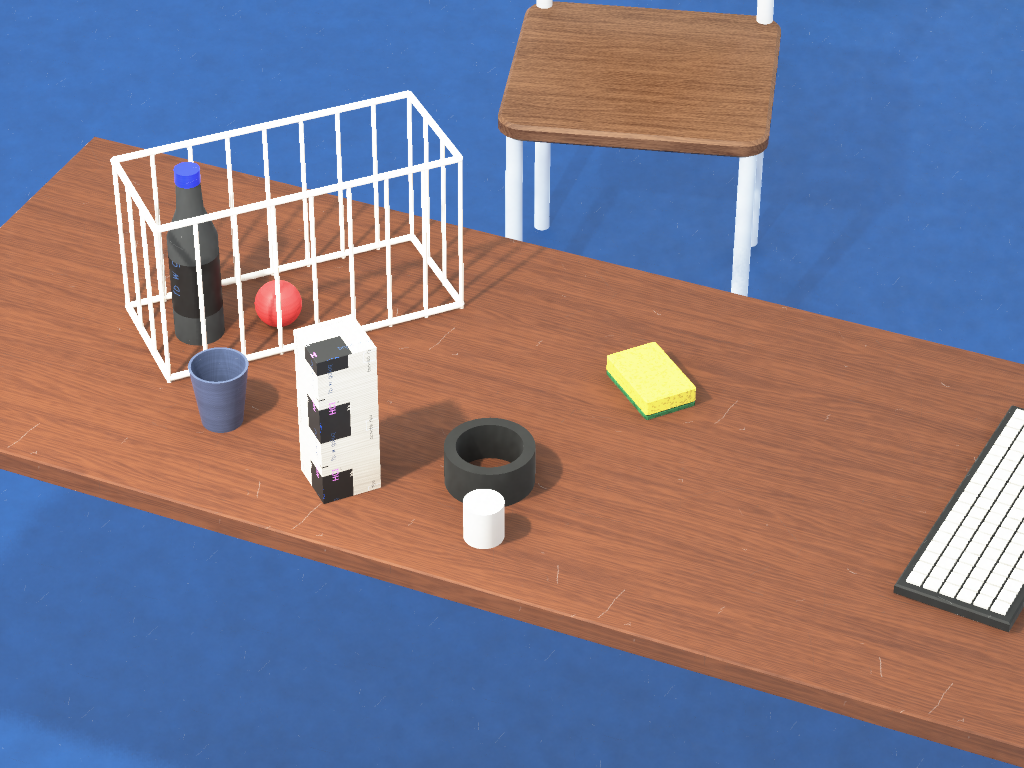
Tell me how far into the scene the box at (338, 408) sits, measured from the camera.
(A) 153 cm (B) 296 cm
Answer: (B)
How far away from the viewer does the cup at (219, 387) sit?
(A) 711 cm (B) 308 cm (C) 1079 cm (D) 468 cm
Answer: (B)
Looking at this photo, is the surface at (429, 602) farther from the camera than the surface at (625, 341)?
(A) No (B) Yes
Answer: (B)
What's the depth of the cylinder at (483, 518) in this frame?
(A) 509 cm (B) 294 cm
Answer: (B)
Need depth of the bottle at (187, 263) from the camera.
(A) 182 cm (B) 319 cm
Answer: (B)
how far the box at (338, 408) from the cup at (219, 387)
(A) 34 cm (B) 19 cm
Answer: (B)
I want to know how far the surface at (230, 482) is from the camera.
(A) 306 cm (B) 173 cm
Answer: (A)
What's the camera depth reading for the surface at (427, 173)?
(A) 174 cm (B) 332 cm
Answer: (B)
